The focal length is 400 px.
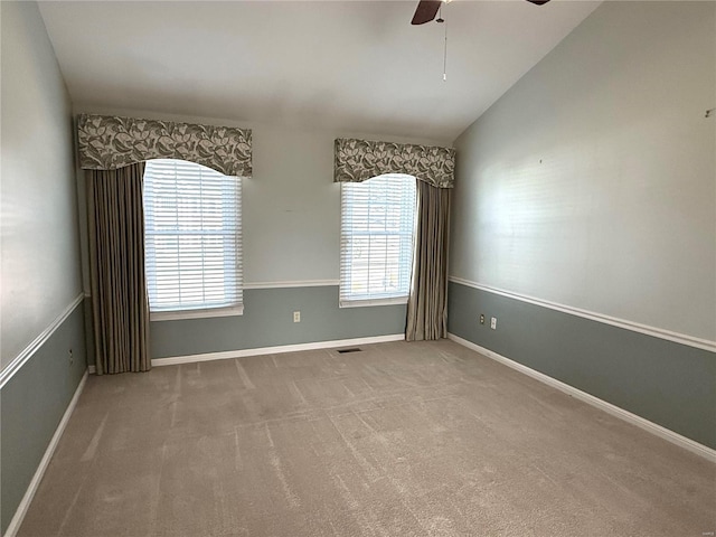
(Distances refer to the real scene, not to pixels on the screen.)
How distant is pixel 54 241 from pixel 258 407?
1764 millimetres

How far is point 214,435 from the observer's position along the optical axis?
2.57 m

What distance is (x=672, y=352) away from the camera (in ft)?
8.52

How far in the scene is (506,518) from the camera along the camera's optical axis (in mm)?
1890

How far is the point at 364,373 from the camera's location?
146 inches

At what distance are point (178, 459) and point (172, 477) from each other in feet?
0.56

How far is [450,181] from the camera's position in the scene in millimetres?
4602

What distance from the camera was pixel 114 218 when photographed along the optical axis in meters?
3.44

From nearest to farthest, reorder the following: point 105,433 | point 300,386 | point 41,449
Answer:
point 41,449, point 105,433, point 300,386

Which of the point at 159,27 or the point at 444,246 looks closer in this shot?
the point at 159,27

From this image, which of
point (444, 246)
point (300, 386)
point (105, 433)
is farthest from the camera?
point (444, 246)

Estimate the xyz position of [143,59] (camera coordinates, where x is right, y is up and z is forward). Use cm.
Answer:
(-157, 153, 295)

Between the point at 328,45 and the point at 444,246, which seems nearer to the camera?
the point at 328,45

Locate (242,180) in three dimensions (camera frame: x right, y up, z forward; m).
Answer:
(-1.12, 0.85, 3.89)

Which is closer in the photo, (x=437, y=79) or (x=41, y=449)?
(x=41, y=449)

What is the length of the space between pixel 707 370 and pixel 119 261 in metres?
4.35

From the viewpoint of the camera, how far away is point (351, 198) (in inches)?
171

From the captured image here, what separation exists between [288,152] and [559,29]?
8.35 ft

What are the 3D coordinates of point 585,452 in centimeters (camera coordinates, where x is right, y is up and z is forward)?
(139, -112, 246)

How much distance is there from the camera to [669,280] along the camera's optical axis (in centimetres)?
259

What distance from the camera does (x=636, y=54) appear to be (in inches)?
109

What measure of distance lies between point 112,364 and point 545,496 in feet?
11.4

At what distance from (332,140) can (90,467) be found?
132 inches
